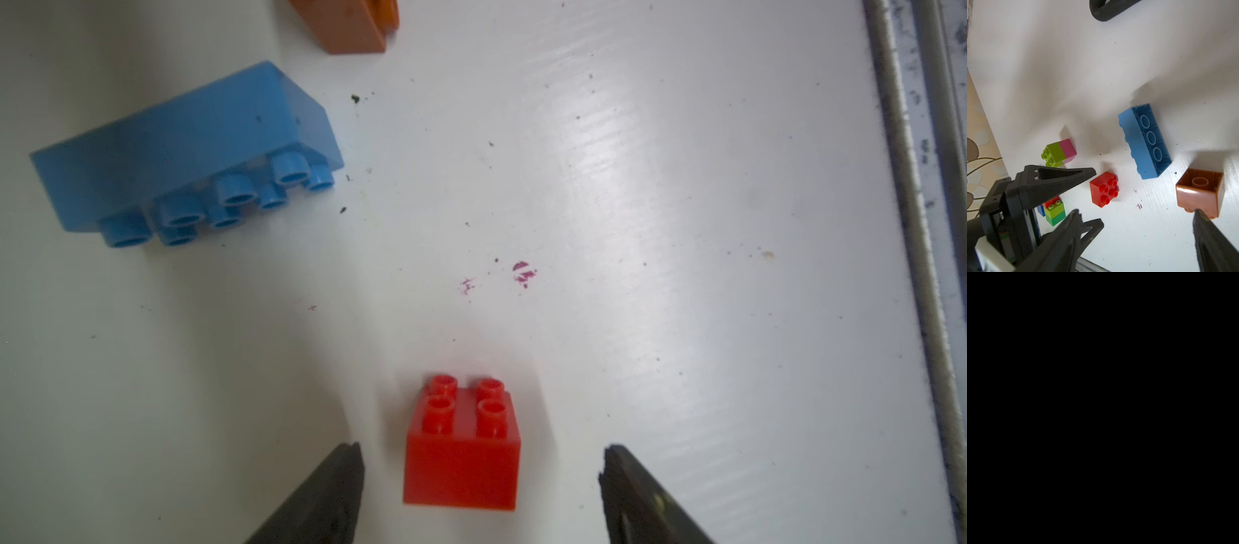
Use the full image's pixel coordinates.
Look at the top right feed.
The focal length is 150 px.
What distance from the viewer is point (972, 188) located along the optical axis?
72.4cm

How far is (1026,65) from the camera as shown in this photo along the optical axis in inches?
12.22

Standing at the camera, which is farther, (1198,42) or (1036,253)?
(1198,42)

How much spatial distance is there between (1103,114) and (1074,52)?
0.08 m

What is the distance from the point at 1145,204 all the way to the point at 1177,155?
3.22 inches

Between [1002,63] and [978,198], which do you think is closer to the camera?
[1002,63]

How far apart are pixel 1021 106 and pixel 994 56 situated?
0.14 m

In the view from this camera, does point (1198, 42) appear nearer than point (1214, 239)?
No

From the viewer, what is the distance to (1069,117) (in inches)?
10.02

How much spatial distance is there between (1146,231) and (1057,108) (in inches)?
8.65

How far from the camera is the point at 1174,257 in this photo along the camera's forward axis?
6.73 inches

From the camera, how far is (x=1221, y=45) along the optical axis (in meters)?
0.09

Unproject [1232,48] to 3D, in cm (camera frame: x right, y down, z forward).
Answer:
(8.9, -5.7, 8.8)

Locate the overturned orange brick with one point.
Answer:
(1199,190)

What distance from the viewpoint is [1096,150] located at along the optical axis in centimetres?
22.7

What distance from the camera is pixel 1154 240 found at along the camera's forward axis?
0.618 feet

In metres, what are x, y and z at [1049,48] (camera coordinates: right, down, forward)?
(-0.076, -0.122, 0.245)

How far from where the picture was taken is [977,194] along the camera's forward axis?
0.73m
